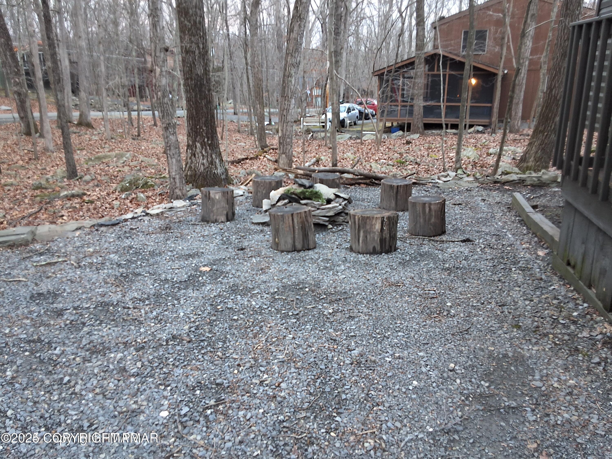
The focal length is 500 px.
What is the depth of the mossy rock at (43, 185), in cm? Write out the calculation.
Endpoints: (31, 185), (55, 184)
Physical span ≈ 41.5 cm
Span in pixels = √((55 - 31)² + (185 - 184)²) = 24 px
Distance = focal length × physical span / span in pixels = 500 × 41.5 / 24 = 864.6 cm
